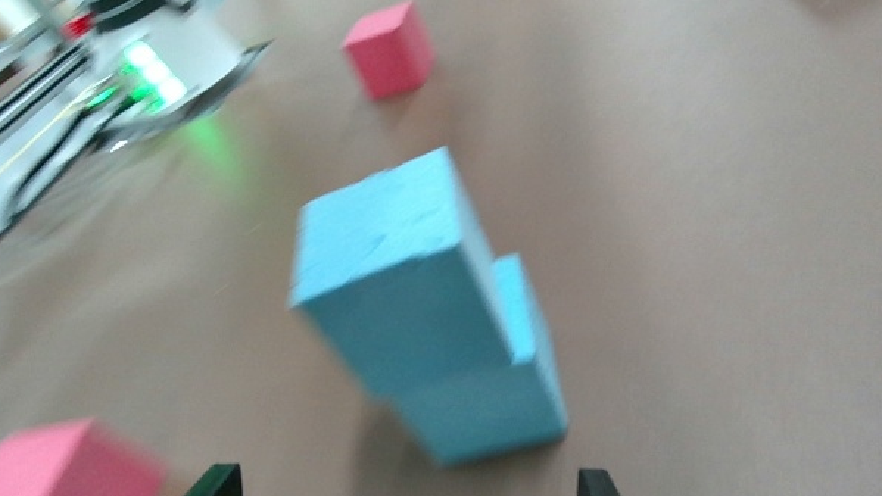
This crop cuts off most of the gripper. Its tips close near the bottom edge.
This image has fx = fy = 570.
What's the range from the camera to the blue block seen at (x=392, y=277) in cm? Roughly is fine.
17 cm

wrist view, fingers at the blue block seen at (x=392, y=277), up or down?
up

